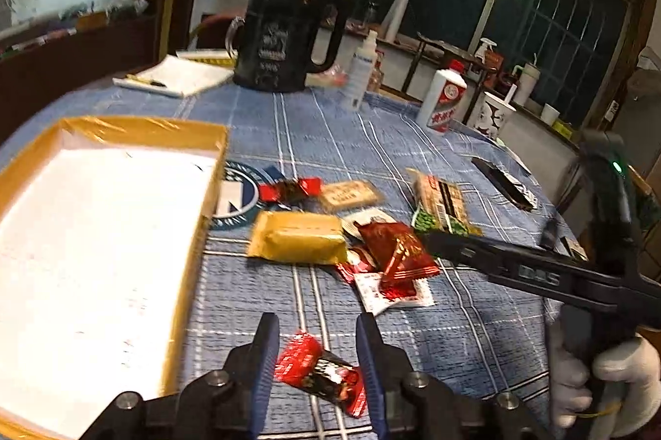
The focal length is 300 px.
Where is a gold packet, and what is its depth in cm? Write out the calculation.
Location: (297, 237)
Opposite edges: (250, 236), (344, 239)
Size in the image = √((344 − 250)² + (239 − 236)²) = 94 px
Actual size ≈ 7.3 cm
Depth = focal length × actual size / size in the image = 300 × 7.3 / 94 = 23.3 cm
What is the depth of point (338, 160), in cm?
39.3
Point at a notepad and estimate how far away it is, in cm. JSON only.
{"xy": [175, 76], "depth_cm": 49.2}
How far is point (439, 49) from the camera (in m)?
1.236
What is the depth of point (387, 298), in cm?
22.7
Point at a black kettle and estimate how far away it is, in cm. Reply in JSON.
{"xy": [283, 39], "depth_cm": 46.5}
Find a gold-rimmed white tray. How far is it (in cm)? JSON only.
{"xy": [71, 237], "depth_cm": 19.6}
